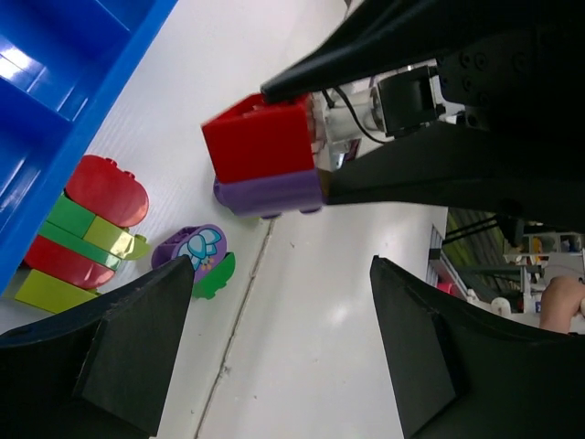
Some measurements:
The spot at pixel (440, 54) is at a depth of 10.4 cm.
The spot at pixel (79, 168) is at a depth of 24.1 cm.
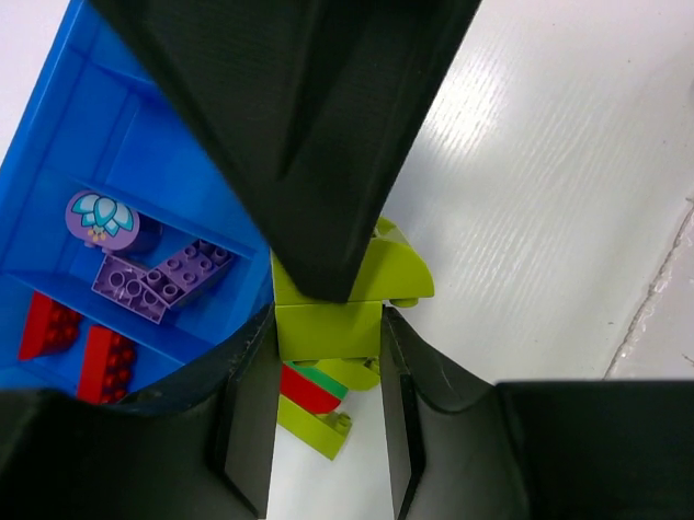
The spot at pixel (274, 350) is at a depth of 12.3 cm.
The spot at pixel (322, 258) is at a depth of 9.9 cm.
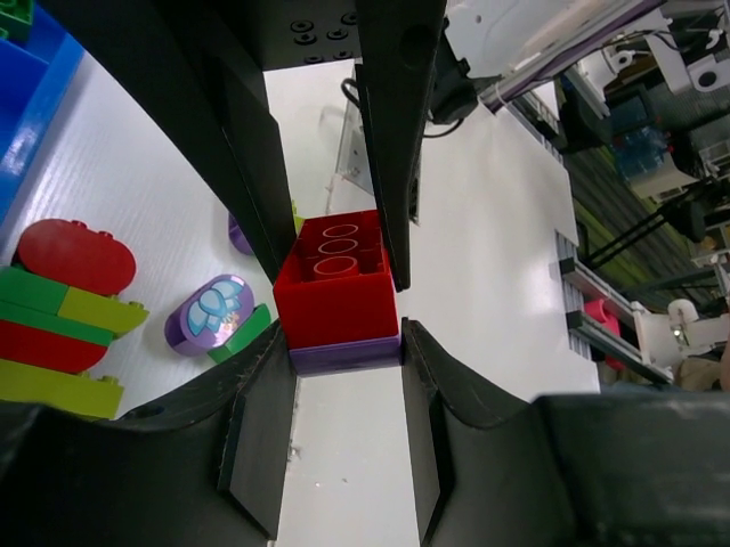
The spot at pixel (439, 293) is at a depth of 54.3 cm.
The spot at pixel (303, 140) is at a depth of 47.2 cm.
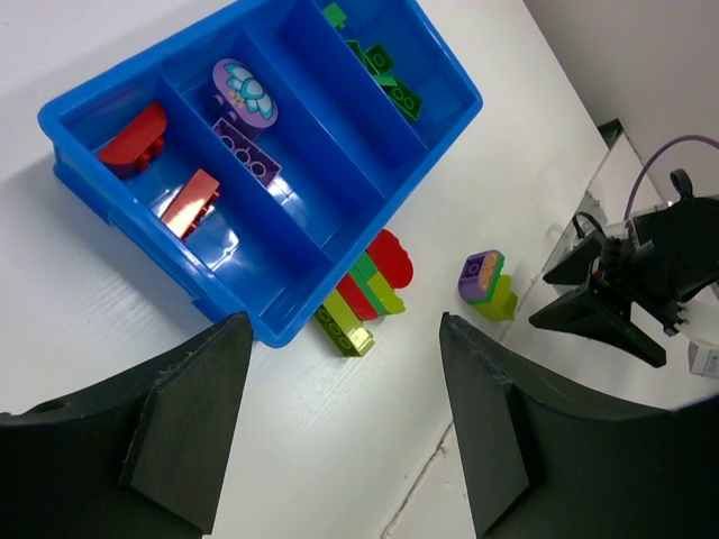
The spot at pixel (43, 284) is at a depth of 29.5 cm.
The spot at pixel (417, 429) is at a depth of 44.2 cm.
